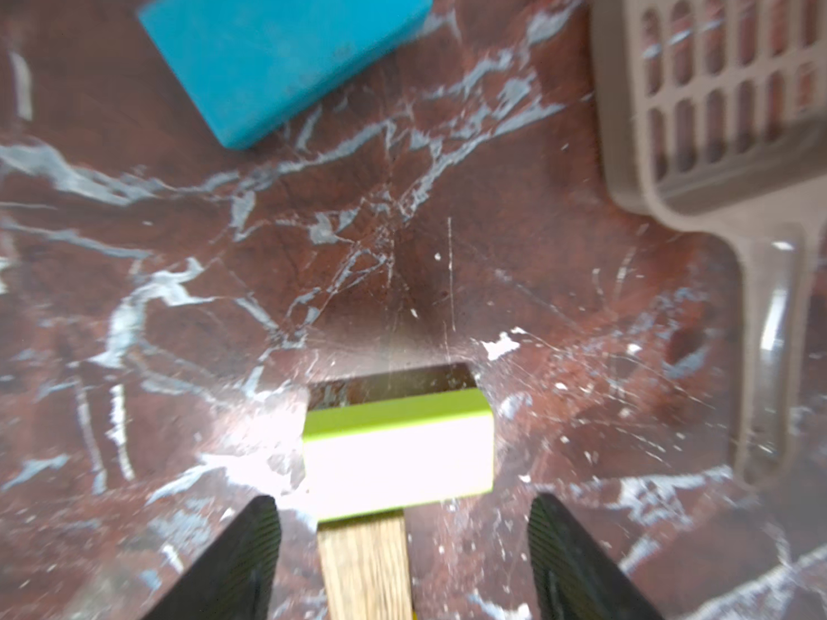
In its own camera frame, must the tool tip rise or drop to point straight at the tan block? Answer: down
Would you say the tan block is left or right of the gripper? Answer: left
Tell me the distance between the camera and the tan block. Don't use digits. Answer: thirteen centimetres
